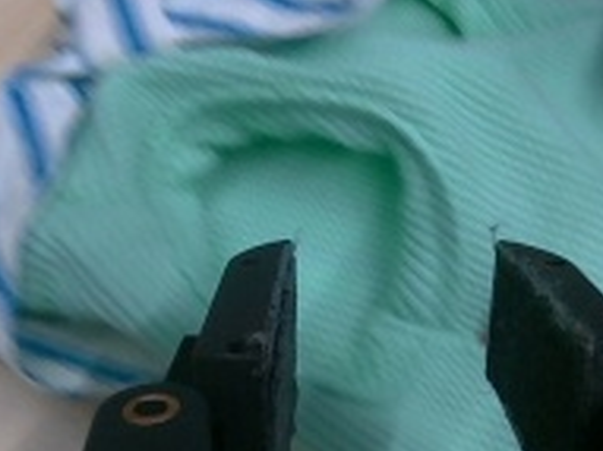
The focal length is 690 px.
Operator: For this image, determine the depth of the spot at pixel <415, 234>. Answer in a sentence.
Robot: It's about 14.9 centimetres away.
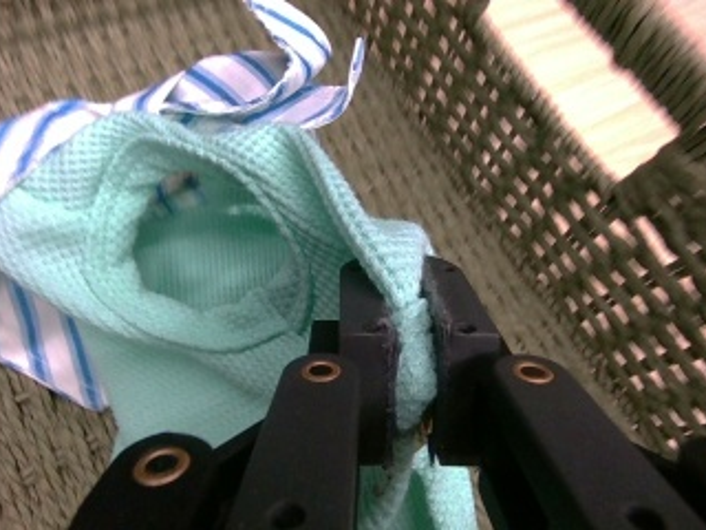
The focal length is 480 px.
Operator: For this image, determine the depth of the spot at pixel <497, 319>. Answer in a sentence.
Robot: It's about 20.8 centimetres away.
